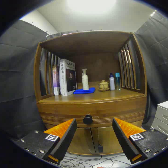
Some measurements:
What is the distance between the camera and the white pump bottle at [85, 80]?
Roughly 55.6 cm.
Tell me the distance from the viewpoint to the folded blue cloth at [84, 91].
Roughly 50.6 cm.
How far does the camera sit from the round black knob at [88, 119]?
Roughly 26.1 cm.
Please tell me whether point [130, 53] or the small lidded teapot at [103, 85] is farther from the camera.
The small lidded teapot at [103, 85].
Which is further into the scene, point [84, 89] or point [81, 30]?
Point [81, 30].
Q: distance between the round black knob at [88, 119] and the small lidded teapot at [103, 85]?
Roughly 31.5 cm.
Camera-to-point [118, 76] range?
Roughly 52.1 cm.
Estimate the distance that separates point [60, 34] and the white pump bottle at [85, 80].
Roughly 136.8 cm.
